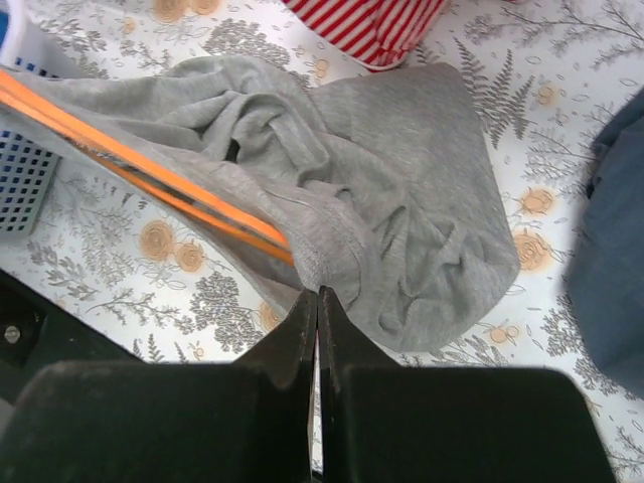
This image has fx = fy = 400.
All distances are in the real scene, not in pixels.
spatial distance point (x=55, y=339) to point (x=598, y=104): 55.1 cm.
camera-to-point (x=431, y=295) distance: 29.8 cm.
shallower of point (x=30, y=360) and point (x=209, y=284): Point (x=209, y=284).
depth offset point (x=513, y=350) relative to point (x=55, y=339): -12.2 cm.
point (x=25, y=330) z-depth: 42.6 cm.
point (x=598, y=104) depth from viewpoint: 28.9 cm.
